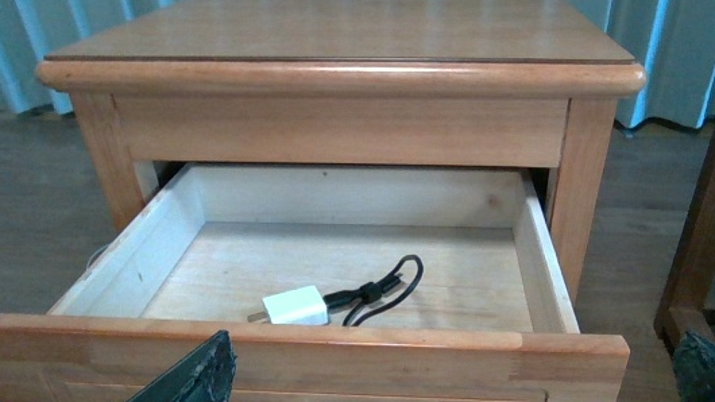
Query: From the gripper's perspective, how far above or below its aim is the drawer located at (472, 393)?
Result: Down by 164 mm
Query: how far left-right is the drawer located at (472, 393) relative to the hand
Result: Right by 32 mm
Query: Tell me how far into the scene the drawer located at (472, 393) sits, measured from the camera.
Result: 301 mm
